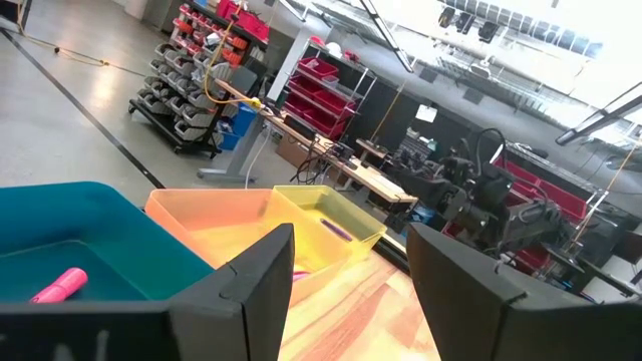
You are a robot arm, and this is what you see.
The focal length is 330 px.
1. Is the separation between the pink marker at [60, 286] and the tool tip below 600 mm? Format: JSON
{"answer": true}
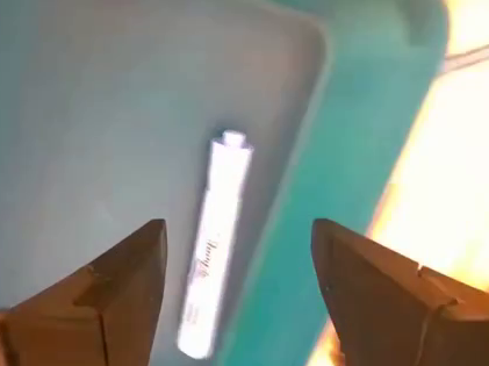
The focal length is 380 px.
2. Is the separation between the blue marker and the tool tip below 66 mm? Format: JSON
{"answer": false}
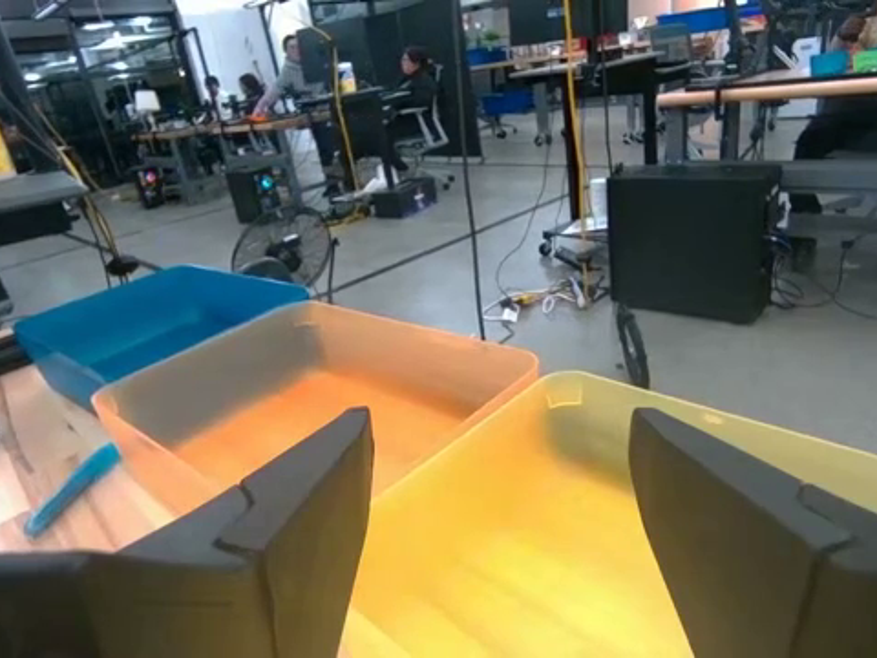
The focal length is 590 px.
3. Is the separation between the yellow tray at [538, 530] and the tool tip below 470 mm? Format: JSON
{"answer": true}
